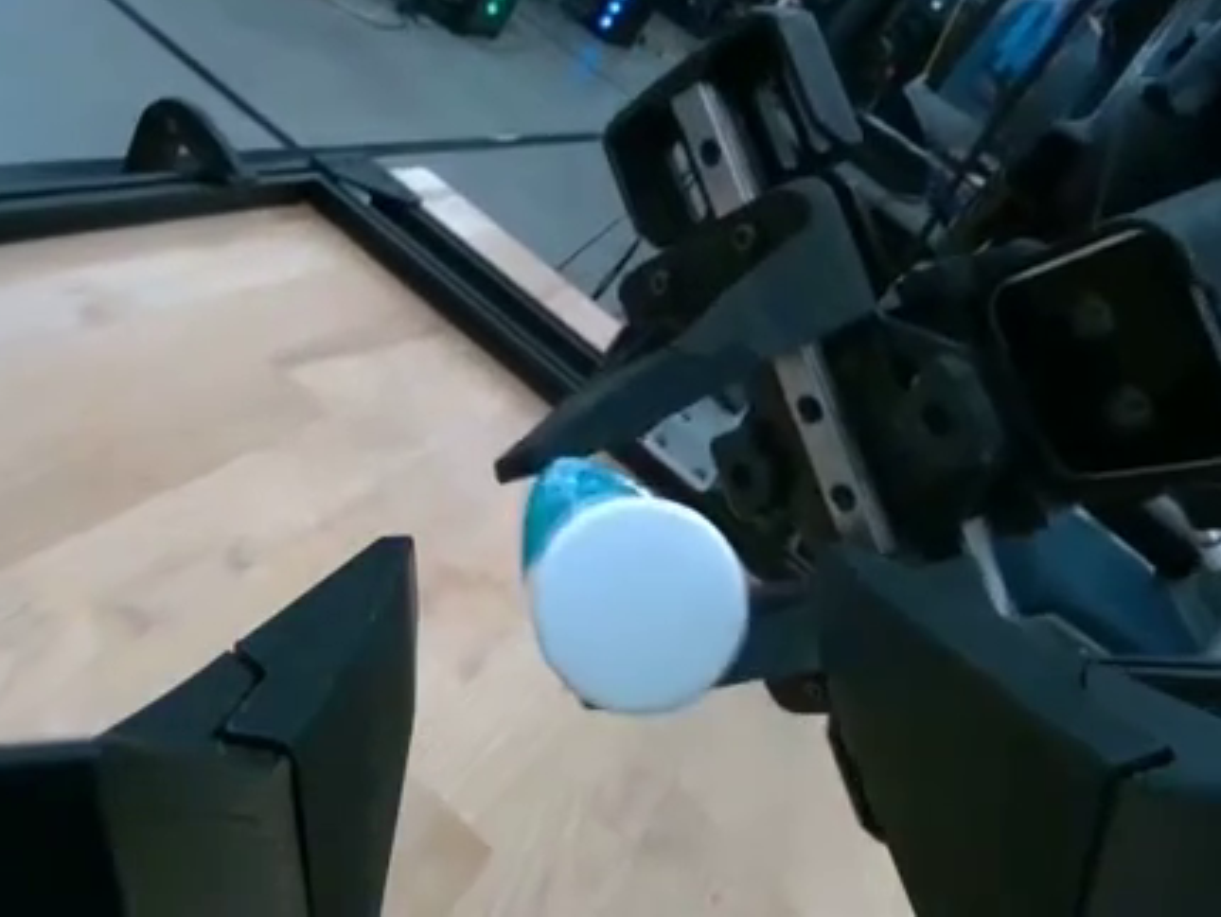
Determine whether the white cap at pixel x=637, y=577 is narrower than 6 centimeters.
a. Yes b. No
a
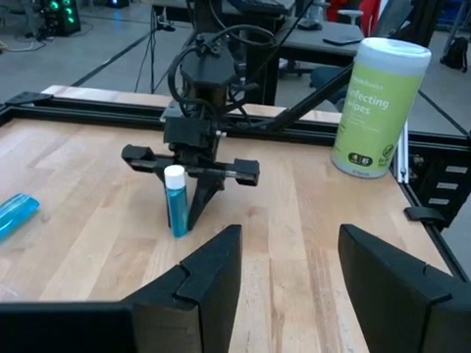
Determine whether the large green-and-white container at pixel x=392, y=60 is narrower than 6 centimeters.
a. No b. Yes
a
